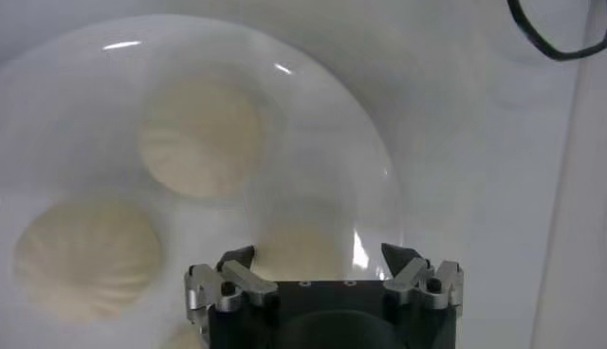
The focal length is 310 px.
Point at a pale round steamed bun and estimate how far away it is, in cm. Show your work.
Position in the image: (87, 248)
Edges: (87, 199), (87, 320)
Apparent span = 320 − 199 = 121 px
Physical span ≈ 8.5 cm
Distance from the camera = focal length × physical span / apparent span = 310 × 8.5 / 121 = 21.8 cm
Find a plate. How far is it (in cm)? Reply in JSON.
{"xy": [77, 86], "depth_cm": 19.3}
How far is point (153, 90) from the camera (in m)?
0.210
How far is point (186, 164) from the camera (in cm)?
22.4
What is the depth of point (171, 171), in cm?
22.1
